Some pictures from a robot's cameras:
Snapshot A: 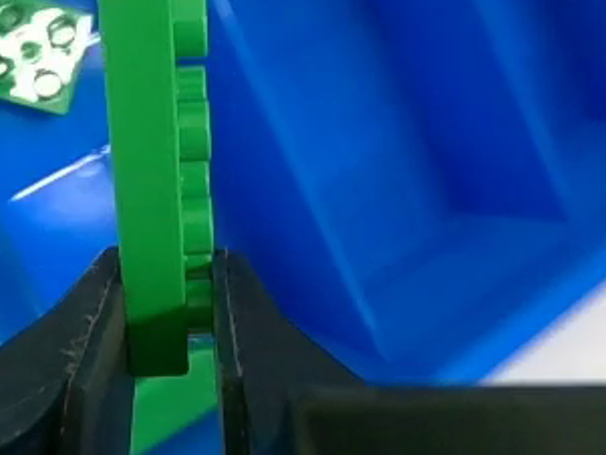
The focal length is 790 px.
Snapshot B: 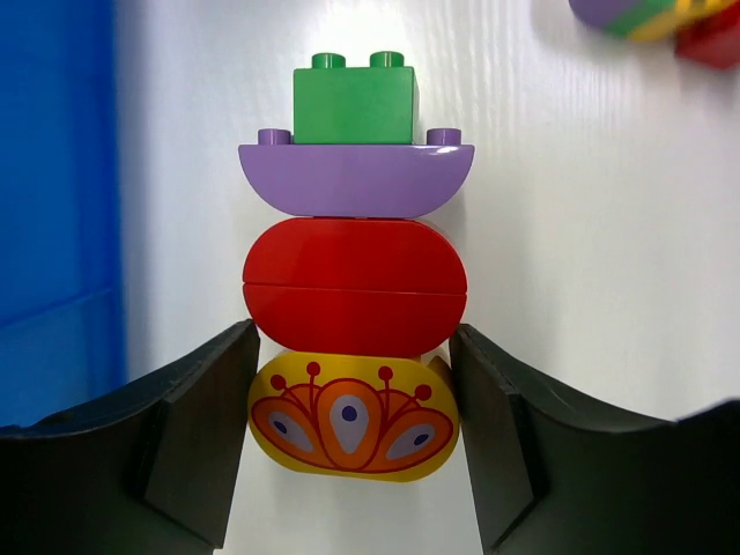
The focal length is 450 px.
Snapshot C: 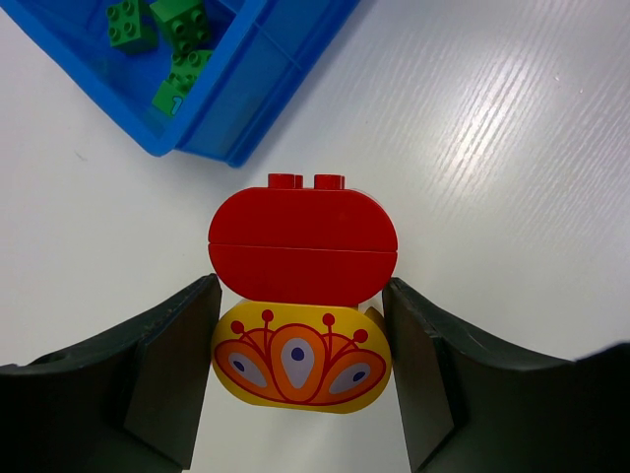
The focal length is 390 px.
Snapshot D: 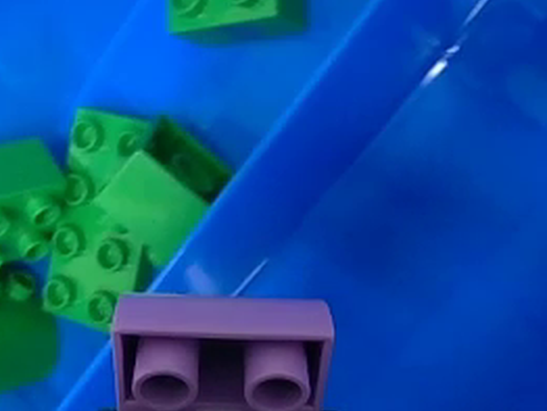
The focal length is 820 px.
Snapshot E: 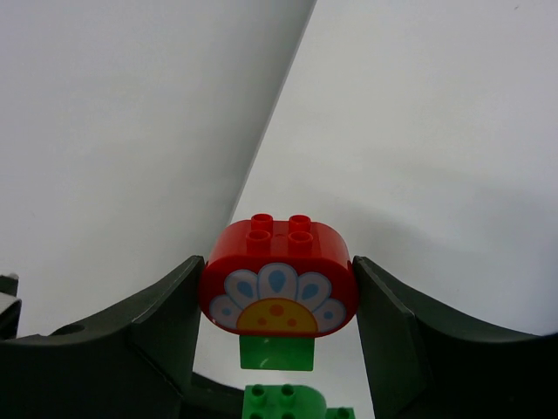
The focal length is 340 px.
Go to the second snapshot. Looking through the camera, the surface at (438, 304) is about 0.121 metres away.
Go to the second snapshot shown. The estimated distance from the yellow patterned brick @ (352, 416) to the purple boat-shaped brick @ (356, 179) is 0.066 metres.
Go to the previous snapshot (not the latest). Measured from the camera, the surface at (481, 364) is 0.207 metres away.
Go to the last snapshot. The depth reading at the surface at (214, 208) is 0.618 metres.
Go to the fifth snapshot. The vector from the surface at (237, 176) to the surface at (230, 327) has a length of 0.502 metres.
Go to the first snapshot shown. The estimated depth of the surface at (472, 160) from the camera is 0.293 metres.
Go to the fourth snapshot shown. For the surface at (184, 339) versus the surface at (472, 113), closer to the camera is the surface at (184, 339).
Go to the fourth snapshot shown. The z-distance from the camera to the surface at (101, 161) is 0.241 metres.
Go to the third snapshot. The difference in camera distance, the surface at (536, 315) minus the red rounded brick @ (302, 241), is 0.100 metres.
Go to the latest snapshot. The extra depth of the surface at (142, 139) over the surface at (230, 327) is 0.355 metres.
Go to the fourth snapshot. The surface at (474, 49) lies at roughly 0.208 metres from the camera.
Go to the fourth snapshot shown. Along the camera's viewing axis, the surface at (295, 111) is 0.168 metres out.
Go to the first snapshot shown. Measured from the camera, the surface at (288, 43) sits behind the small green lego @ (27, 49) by 0.054 metres.
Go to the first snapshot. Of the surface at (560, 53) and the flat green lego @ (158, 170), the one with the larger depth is the surface at (560, 53).
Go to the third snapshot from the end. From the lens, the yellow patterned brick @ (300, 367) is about 0.128 metres away.
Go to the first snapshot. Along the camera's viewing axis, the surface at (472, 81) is 0.270 metres out.
